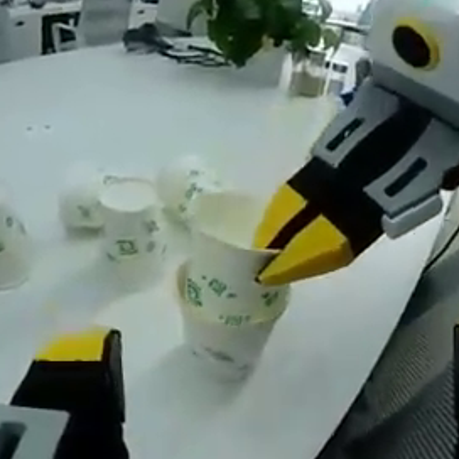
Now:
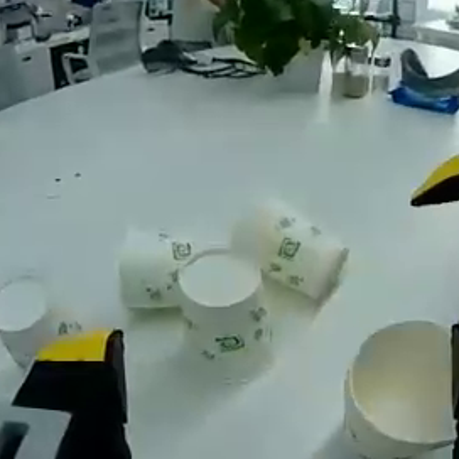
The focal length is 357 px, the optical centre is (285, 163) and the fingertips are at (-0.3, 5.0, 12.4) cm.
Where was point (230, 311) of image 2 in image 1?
[129, 218]
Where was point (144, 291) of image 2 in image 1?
[77, 209]
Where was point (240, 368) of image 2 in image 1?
[131, 271]
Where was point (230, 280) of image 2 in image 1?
[135, 197]
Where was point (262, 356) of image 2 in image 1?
[153, 269]
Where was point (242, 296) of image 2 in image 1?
[139, 207]
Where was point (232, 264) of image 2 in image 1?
[141, 187]
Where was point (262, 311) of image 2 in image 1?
[154, 225]
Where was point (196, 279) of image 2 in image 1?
[112, 193]
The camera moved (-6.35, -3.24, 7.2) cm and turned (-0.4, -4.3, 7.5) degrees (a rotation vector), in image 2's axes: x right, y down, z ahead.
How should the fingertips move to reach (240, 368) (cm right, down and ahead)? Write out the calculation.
Same point in image 1: (131, 271)
Lens distortion: too large to triangulate
Estimated depth ≈ 21.9 cm
Right of the camera ≈ -3.2 cm
Down from the camera ≈ 14.4 cm
Offset = (right, down, depth) − fingertips = (-3.2, 14.4, 21.9) − (-0.3, 5.0, 12.4) = (-2.9, 9.4, 9.5) cm
If I closed now, would that point be between the fingertips? no
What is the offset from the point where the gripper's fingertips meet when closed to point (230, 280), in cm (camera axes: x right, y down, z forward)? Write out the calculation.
Same point in image 1: (135, 197)
Lens distortion: large, but it has little effect on this depth
Corrected for the turn = (135, 197) rotated by (0.4, 4.3, -7.5) degrees = (171, 211)
Disparity in y = 211 − 280 = -69 px
Pixels from centre = 211 − 163 = 48 px
Depth = (focal length × move down − pixels from centre × move ahead) / disparity = (357 × (-3.24) − 48 × 7.2) / (-69) = (-1156.68 − 345.6) / (-69) = -1502.28 / (-69) = 21.8 cm
Right of the camera ≈ -3.6 cm
Down from the camera ≈ 7.6 cm
Offset = (right, down, depth) − fingertips = (-3.6, 7.6, 21.8) − (-0.3, 5.0, 12.4) = (-3.3, 2.6, 9.4) cm
If I closed now, would that point be between the fingertips? no
